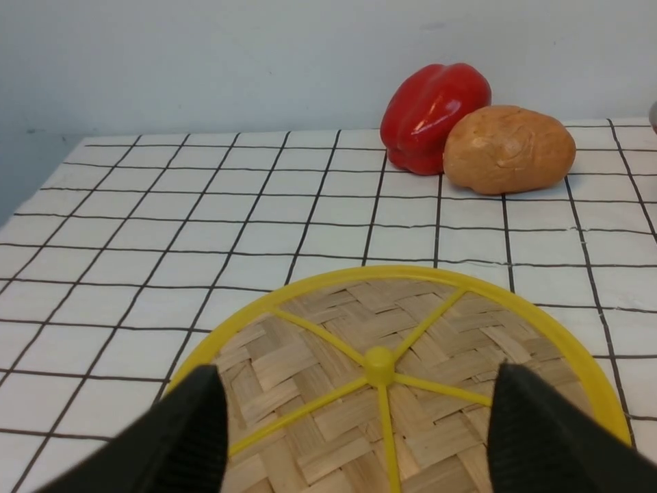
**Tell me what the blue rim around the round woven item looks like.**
The rim around the round woven item is yellow, not blue.

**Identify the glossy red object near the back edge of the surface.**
It is a red bell pepper.

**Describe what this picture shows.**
A round woven item with yellow trim lies on a white surface with a black grid, with a red pepper and a brown potato-like object near the back edge and dark gripper fingers in the foreground.

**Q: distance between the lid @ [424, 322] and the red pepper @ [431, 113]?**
198 mm

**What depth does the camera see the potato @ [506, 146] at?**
About 423 mm from the camera.

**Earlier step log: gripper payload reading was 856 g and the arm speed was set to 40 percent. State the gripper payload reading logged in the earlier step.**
The gripper payload reading was 856 g.

